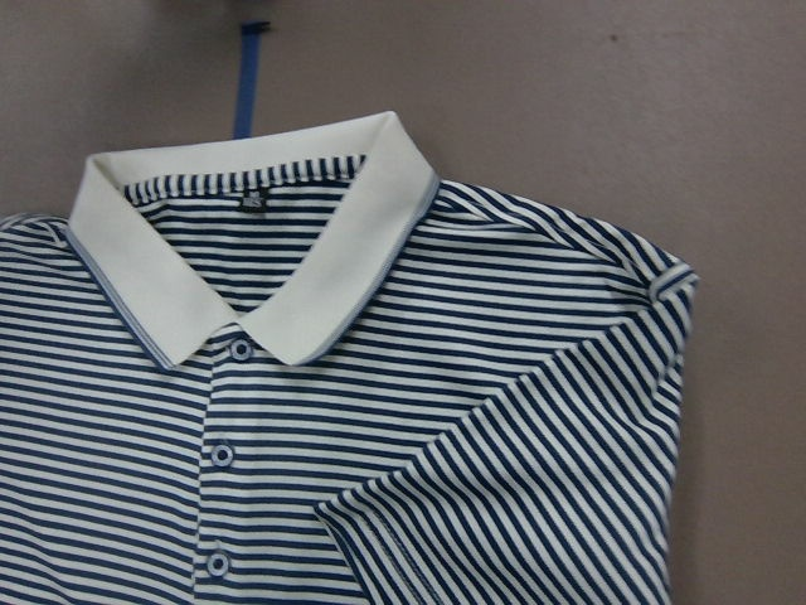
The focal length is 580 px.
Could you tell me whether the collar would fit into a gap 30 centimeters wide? yes
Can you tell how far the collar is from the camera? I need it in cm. 29.1 centimeters
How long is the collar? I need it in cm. 16.5 centimeters
